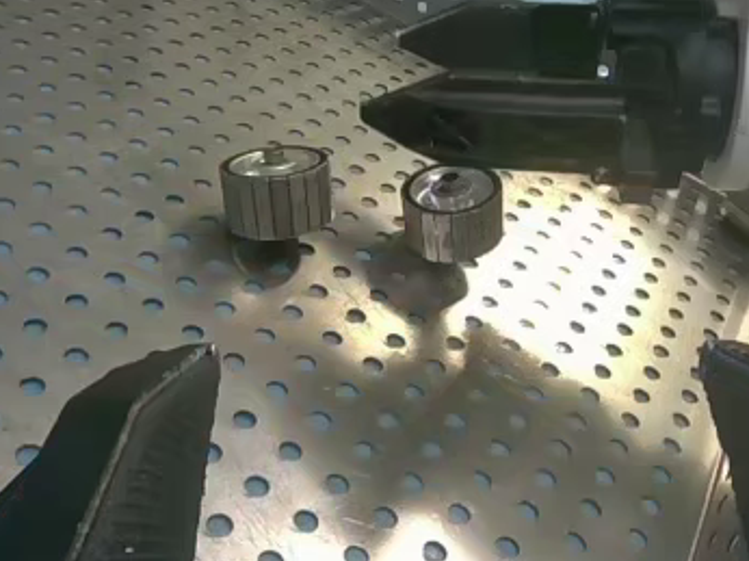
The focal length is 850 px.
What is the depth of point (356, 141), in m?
0.35
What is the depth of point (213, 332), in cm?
24.2
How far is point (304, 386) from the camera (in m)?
0.24
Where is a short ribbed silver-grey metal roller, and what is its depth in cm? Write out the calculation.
Pixel: (276, 189)
Opposite edges: (224, 192), (330, 192)
Apparent size = 330 - 224 = 106 px
Real size ~ 3.3 cm
Distance from the camera = focal length * real size / apparent size = 850 * 3.3 / 106 = 26.5 cm
